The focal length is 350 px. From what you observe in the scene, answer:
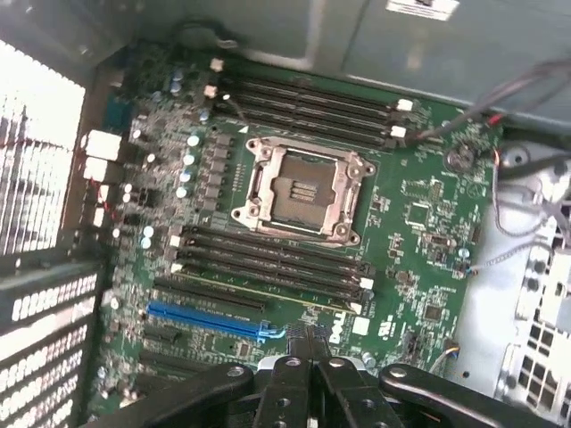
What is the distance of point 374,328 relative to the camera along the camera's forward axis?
281mm

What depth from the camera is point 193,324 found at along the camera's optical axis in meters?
0.277

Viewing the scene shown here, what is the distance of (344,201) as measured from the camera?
273 millimetres

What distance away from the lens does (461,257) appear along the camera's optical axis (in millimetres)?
276

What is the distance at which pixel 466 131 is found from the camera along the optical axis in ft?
0.901

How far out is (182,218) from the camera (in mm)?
281

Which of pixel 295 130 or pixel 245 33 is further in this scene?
pixel 295 130

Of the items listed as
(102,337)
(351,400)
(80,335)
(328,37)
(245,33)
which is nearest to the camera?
(351,400)

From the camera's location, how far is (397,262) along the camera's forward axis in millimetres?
279

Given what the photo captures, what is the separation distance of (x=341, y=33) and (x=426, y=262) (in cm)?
17.9

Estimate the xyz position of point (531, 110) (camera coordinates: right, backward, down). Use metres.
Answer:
(0.183, -0.257, -0.080)

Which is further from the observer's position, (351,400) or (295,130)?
(295,130)

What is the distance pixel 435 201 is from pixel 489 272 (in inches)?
2.91

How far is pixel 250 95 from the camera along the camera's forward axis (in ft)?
0.907

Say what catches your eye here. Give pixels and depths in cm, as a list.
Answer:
- motherboard (410, 215): 27.7 cm
- bare CPU socket (299, 189): 27.6 cm
- blue connector (211, 320): 27.4 cm

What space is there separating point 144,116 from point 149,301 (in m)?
0.150

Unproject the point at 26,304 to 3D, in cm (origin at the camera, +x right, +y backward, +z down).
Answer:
(-14.9, -20.0, 5.0)

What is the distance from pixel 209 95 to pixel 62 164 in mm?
112
